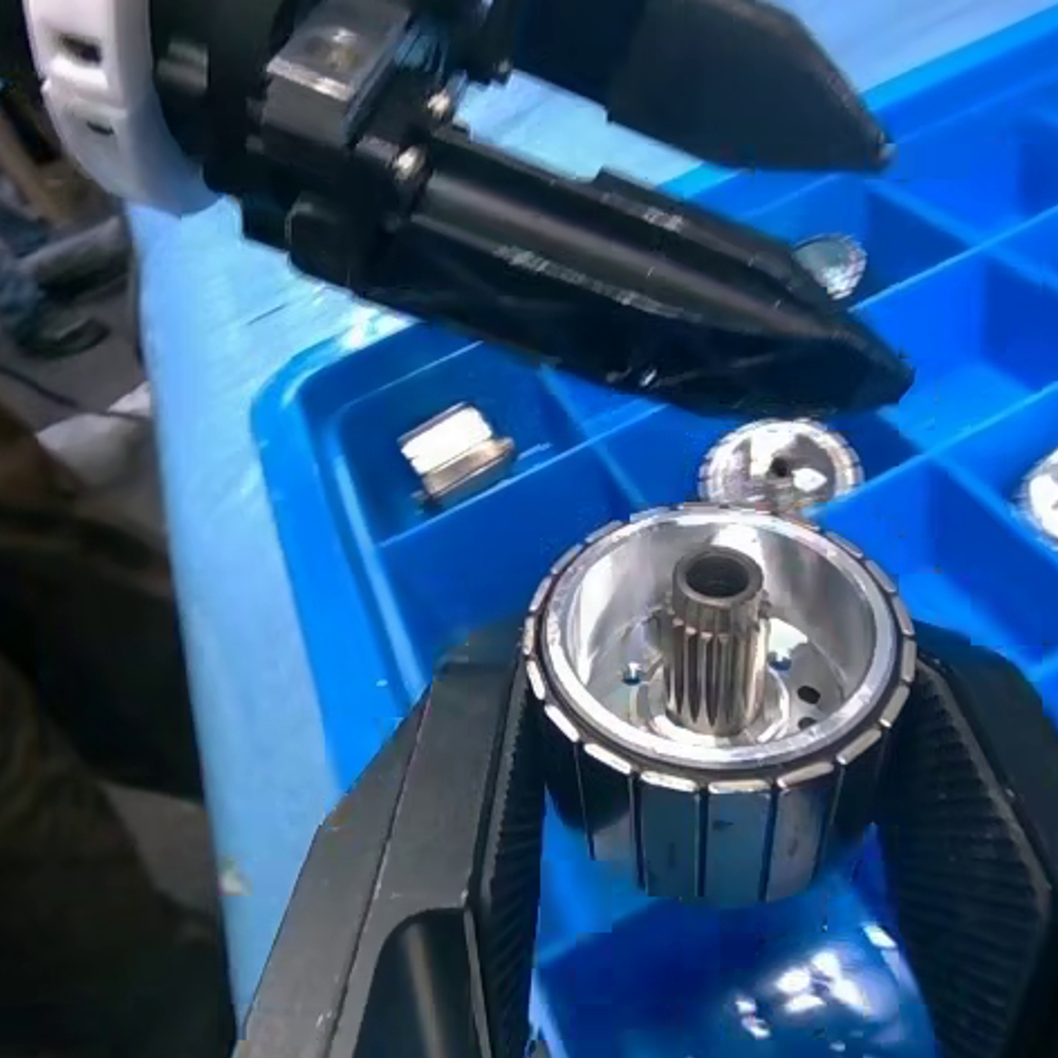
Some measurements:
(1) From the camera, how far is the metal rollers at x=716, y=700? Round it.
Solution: 8 cm
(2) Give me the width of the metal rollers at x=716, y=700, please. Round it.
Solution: 3 cm
